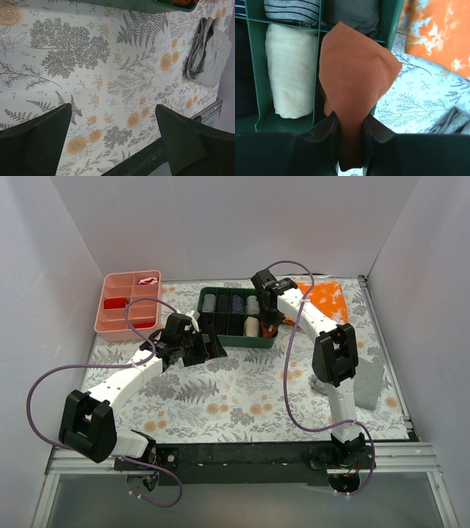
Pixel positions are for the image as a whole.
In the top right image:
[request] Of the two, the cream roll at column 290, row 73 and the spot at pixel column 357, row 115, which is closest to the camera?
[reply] The spot at pixel column 357, row 115.
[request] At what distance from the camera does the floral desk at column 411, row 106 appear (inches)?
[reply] 10.2 inches.
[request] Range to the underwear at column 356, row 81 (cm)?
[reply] 10.3 centimetres.
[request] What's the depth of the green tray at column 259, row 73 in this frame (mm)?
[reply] 145 millimetres.
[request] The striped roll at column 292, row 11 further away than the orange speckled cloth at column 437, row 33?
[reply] No.
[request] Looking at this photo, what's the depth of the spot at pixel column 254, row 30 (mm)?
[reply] 128 millimetres.
